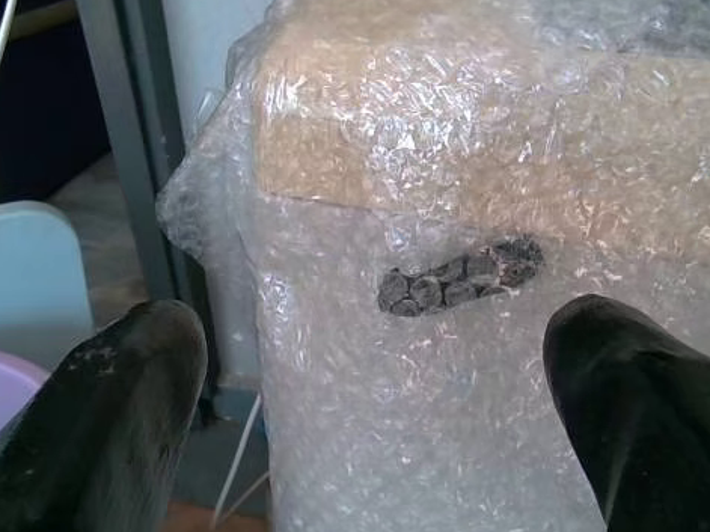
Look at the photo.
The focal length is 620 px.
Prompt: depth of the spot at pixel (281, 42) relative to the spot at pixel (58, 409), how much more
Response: 13.7 cm

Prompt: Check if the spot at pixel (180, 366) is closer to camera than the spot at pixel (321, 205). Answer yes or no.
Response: yes

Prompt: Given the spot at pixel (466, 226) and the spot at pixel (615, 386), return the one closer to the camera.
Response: the spot at pixel (615, 386)

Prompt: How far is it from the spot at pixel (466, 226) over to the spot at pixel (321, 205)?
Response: 4.9 cm

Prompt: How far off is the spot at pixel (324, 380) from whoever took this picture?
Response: 23.6 cm

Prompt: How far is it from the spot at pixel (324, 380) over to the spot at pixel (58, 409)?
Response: 17.5 cm

